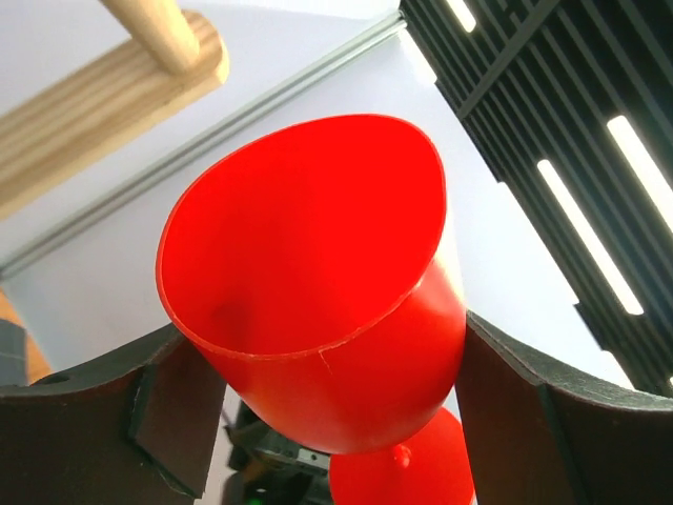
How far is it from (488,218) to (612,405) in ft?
2.665

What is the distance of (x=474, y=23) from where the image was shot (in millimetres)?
2515

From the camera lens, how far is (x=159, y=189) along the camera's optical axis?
83.3cm

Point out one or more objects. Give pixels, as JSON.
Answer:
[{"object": "red wine glass", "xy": [317, 285]}]

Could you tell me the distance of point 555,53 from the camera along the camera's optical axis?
2107 millimetres

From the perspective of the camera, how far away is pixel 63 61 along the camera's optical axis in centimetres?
45.6

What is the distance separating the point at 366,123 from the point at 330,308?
7.5 centimetres

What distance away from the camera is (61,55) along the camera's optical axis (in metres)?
0.447

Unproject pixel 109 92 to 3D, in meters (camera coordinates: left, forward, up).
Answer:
(0.141, 0.245, 0.099)

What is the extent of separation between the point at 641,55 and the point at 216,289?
2.197m

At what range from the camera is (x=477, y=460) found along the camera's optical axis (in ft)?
0.368

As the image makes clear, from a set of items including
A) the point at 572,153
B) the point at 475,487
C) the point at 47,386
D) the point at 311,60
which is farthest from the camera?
the point at 572,153

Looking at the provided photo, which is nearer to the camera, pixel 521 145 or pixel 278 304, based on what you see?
pixel 278 304

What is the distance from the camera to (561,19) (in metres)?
1.911

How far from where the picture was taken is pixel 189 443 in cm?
10.4

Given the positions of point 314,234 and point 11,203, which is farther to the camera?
point 11,203

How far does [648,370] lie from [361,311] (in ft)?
12.372

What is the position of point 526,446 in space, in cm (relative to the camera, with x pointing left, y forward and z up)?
(-3.7, 8.3, -3.9)
